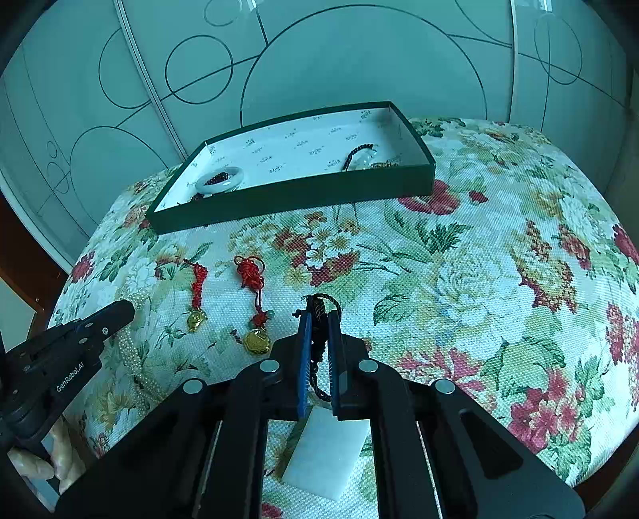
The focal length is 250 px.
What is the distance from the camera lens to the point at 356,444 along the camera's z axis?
0.102m

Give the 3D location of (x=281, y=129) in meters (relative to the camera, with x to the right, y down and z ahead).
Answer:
(-0.063, -0.211, 0.364)

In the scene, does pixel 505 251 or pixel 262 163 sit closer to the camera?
pixel 505 251

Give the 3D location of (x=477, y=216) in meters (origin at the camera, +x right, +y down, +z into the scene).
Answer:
(0.142, -0.037, 0.188)

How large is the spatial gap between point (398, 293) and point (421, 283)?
19 millimetres

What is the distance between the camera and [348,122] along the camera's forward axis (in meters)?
0.350

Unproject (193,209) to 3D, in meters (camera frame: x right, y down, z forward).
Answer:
(-0.136, -0.052, 0.238)

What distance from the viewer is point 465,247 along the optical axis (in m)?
0.171

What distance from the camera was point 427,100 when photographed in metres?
0.352

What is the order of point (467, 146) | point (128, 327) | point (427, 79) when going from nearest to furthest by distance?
point (128, 327) → point (467, 146) → point (427, 79)

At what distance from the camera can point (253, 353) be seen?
0.500 ft

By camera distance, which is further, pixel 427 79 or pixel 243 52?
pixel 427 79

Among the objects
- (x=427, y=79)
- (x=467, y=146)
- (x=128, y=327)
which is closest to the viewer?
(x=128, y=327)

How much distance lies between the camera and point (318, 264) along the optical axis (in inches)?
7.53

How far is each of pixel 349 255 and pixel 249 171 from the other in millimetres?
211

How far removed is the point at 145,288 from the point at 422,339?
0.873ft

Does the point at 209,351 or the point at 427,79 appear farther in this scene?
the point at 427,79

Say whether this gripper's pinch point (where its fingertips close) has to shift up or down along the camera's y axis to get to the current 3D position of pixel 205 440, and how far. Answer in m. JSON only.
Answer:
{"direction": "down", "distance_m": 0.018}

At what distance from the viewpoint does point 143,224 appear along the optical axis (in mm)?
308

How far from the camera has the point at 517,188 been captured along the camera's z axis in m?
0.201

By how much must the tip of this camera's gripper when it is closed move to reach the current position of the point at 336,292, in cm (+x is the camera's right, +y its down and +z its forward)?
(1.0, -1.2, 4.3)

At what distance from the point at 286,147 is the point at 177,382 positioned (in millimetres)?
330

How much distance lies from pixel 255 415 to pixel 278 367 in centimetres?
2.3

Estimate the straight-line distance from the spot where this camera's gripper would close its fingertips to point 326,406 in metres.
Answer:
0.050

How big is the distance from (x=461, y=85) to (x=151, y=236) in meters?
0.571

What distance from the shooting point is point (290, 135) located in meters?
0.367

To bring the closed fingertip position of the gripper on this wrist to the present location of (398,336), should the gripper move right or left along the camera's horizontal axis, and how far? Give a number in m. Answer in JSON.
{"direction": "right", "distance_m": 0.048}
